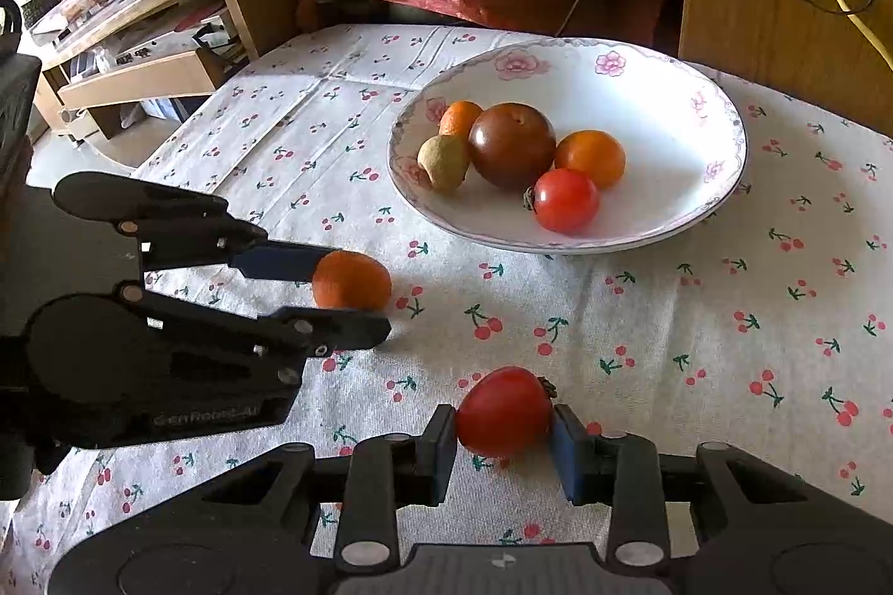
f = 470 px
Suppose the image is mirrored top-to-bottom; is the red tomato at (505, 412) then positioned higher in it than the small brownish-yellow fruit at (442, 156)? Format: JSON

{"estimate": "yes"}

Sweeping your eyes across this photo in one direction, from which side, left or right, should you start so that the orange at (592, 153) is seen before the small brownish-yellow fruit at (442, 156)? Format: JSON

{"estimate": "right"}

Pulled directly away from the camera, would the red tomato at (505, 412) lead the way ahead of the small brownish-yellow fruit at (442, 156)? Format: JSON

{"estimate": "no"}

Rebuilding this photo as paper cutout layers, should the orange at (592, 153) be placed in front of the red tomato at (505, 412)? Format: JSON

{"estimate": "no"}

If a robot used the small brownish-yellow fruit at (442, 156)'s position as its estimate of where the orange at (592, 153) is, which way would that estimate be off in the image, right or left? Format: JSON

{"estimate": "left"}

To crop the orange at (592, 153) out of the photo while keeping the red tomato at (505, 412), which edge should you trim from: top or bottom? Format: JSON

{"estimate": "top"}

